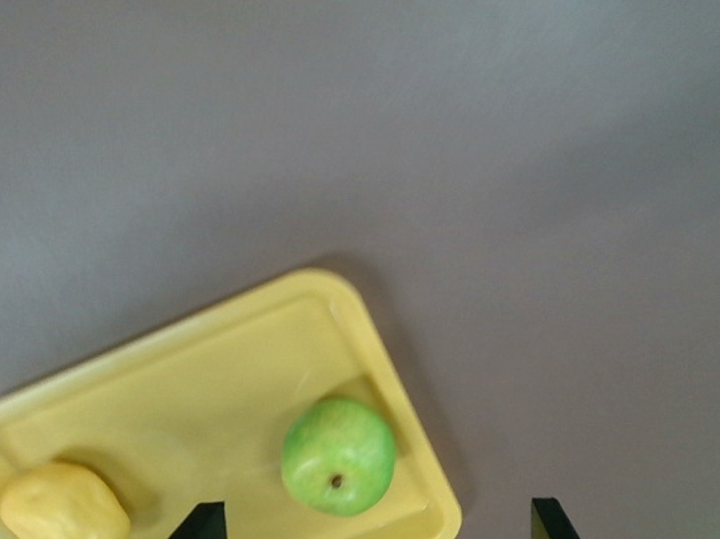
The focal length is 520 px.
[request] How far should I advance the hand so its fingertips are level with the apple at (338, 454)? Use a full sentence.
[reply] Measured along the approach axis, the fingertips are short of the apple at (338, 454) by 17.3 cm.
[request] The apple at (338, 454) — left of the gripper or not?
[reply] Yes.
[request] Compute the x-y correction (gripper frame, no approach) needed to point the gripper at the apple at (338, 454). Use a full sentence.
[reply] Aligning the claw with the apple at (338, 454) in the end effector's frame takes 3.7 cm left and 4.8 cm down.
